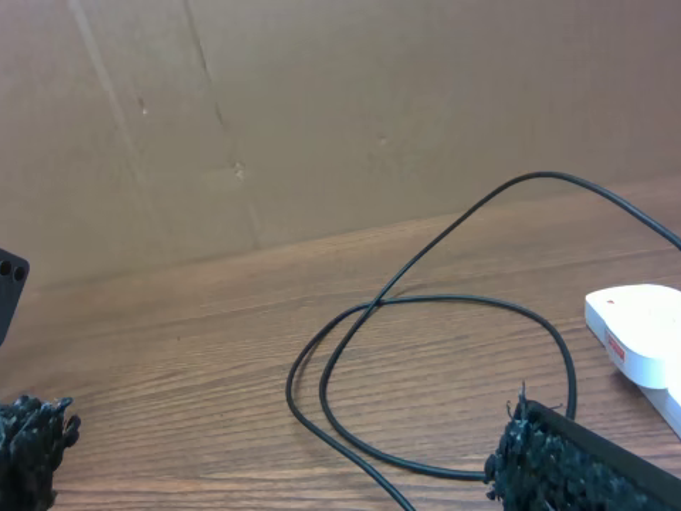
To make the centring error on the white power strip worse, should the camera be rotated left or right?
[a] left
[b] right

a

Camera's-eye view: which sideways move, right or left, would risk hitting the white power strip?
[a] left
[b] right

b

